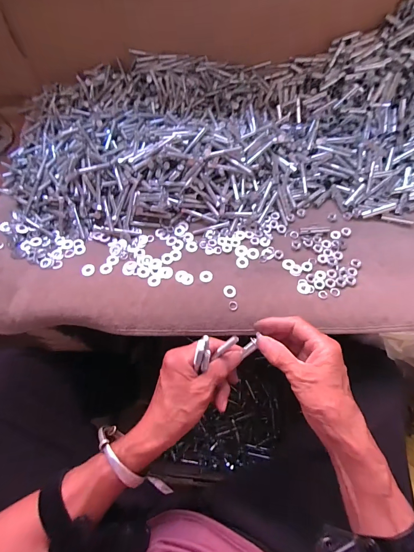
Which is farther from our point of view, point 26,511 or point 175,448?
point 175,448

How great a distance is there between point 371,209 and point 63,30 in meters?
0.649

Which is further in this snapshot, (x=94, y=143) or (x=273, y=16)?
(x=273, y=16)

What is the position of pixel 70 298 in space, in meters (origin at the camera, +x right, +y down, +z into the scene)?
(-0.183, 0.030, 0.390)

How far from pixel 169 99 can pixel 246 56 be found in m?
0.263

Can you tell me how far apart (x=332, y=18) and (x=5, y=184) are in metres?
0.692

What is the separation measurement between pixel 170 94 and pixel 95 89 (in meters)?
0.138

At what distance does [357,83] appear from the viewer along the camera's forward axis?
1.569ft

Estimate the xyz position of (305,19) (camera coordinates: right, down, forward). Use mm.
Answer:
(202, -525, 597)

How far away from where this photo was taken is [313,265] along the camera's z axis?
407mm

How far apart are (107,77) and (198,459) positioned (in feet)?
2.525

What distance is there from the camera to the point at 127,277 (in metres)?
0.409

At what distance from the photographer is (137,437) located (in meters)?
0.276

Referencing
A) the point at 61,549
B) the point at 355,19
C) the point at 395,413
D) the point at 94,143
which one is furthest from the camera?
the point at 355,19

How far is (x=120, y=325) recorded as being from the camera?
0.392 m

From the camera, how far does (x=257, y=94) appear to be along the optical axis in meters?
0.551

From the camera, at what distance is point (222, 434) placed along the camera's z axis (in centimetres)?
60.9

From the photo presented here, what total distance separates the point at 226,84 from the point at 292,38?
225 millimetres

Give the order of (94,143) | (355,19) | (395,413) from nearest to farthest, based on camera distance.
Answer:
(395,413), (94,143), (355,19)

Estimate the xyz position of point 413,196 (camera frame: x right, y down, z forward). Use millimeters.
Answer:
(309, -119, 437)

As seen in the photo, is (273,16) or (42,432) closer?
(42,432)

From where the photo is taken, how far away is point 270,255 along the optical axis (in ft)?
1.367

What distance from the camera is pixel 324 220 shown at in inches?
17.21
